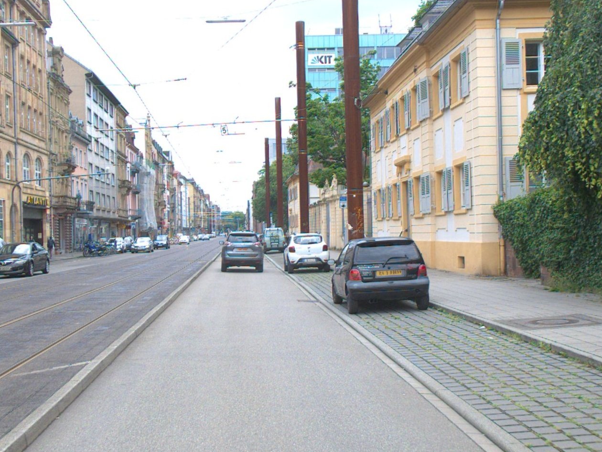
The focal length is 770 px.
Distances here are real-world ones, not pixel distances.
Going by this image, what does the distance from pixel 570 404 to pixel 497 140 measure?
1614cm

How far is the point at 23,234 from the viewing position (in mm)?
56843

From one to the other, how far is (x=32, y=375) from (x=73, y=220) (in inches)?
2802

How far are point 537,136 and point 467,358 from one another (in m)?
5.65

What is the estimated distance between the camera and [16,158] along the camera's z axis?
56.4 metres

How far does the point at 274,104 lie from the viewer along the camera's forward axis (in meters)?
67.9

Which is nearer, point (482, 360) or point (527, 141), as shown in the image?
point (482, 360)

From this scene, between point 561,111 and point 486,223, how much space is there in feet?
29.2

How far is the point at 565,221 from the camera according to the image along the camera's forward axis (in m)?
16.4

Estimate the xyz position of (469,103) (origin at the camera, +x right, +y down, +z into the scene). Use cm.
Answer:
(492, -342, 2301)

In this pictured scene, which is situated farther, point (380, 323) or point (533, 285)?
point (533, 285)

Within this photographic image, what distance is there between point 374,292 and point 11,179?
46.9 meters

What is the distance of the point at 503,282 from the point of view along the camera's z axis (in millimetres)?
18754

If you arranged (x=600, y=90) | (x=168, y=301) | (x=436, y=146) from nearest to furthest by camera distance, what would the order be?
(x=600, y=90) → (x=168, y=301) → (x=436, y=146)

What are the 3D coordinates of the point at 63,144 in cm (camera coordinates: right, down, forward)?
(-2229, -731, 7135)

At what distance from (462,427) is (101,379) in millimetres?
3898

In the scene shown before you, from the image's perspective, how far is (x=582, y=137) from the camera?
1294 cm

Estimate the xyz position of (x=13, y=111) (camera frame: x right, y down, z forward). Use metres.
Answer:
(-21.34, -8.09, 56.20)

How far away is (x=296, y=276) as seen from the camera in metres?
28.8

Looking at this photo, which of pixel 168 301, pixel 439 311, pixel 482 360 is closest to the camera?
pixel 482 360

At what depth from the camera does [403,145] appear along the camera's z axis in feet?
101

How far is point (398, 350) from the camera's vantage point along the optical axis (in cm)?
1019
